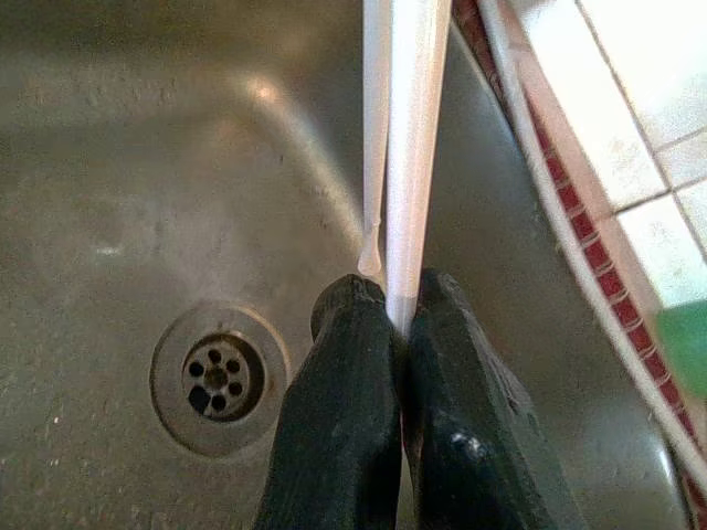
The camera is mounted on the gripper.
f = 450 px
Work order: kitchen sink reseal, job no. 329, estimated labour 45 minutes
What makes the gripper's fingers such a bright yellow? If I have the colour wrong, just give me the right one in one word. Black
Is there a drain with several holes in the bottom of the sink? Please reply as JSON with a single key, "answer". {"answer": "yes"}
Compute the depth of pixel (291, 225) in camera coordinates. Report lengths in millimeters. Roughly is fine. About 312 millimetres
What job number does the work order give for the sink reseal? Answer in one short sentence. The job number is 329.
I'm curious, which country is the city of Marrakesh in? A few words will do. It's in Morocco
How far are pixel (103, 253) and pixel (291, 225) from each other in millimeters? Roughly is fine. About 119 millimetres
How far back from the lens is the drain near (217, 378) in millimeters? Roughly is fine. About 257 millimetres
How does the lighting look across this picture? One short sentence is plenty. The tiles at the upper right are very bright, while the sink is dimmer.
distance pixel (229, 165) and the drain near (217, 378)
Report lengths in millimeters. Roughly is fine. About 137 millimetres
